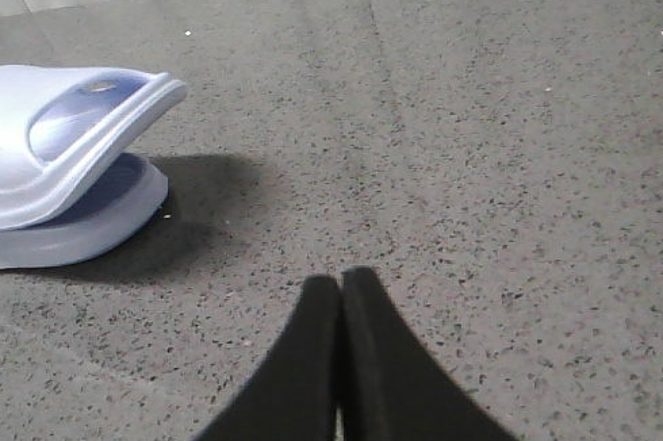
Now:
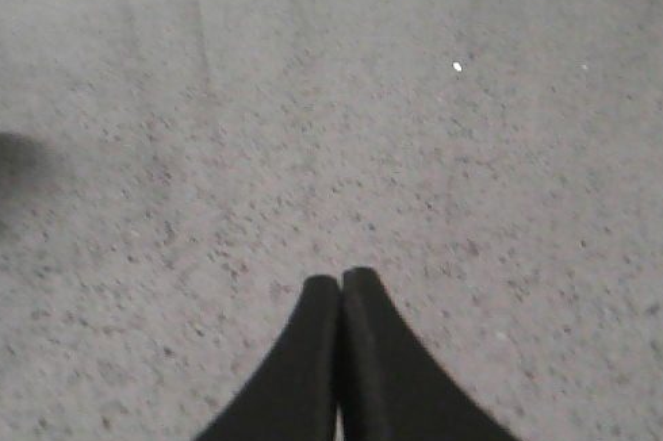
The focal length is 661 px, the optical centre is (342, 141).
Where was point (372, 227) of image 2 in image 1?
[597, 224]
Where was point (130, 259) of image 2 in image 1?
hidden
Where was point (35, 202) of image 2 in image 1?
[267, 219]
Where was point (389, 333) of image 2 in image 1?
on the gripper
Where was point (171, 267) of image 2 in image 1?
[398, 276]
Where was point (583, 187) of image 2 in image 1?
out of view
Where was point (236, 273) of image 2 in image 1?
[462, 280]
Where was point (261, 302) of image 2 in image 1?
[494, 309]
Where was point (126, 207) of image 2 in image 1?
[346, 219]
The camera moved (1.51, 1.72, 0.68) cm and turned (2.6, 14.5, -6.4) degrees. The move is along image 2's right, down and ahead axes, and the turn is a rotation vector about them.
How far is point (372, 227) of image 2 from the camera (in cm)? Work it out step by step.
In image 1: (597, 224)
Lens distortion: small
Without the rotation = (597, 224) rotated by (-2.6, -14.5, 6.4) degrees = (408, 266)
Disparity in y = 266 - 227 = 39 px
Pixels from centre = 266 - 141 = 125 px
Depth = (focal length * move down - pixels from centre * move ahead) / disparity = (661 * 1.72 - 125 * 0.68) / 39 = (1136.92 - 85) / 39 = 1051.92 / 39 = 27.0 cm
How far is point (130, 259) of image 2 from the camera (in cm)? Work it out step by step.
In image 1: hidden, so can't triangulate
Depth ≈ 26.6 cm
